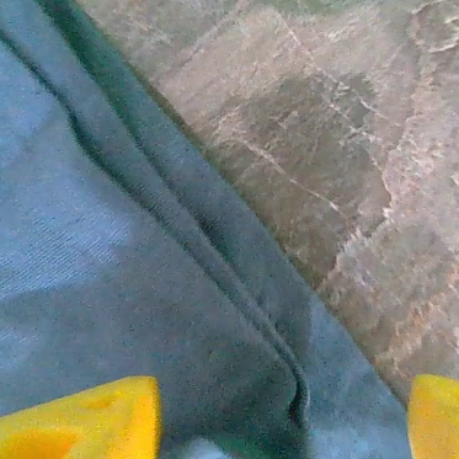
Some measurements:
> I'd like the distance from the camera to the blue cloth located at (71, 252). Report lengths in m.
~0.110 m
> sideways and vertical correction to aim the gripper at the blue cloth in m?
0.049 m to the left and 0.017 m up
